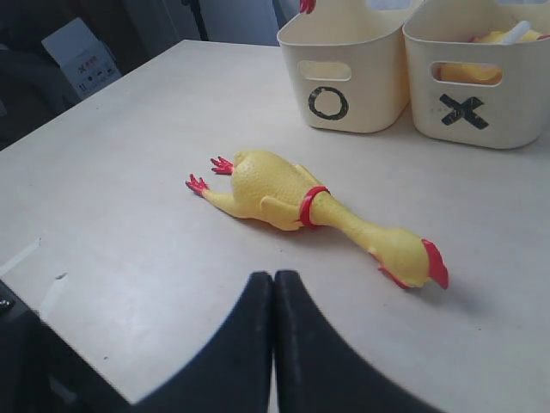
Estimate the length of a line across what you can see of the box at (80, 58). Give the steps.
Real span ≈ 20.0 cm
Edges: (62, 72), (102, 43)
Apparent span = √((102 − 62)² + (72 − 43)²) = 49 px
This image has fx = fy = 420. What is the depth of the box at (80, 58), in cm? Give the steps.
Depth = focal length × real span ÷ apparent span = 420 × 20.0 ÷ 49 = 171.4 cm
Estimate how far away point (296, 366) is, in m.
0.072
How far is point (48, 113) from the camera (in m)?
1.868
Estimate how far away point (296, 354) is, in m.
0.076
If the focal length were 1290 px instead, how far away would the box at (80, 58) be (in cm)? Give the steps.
Depth = focal length × real span ÷ apparent span = 1290 × 20.0 ÷ 49 = 526.5 cm
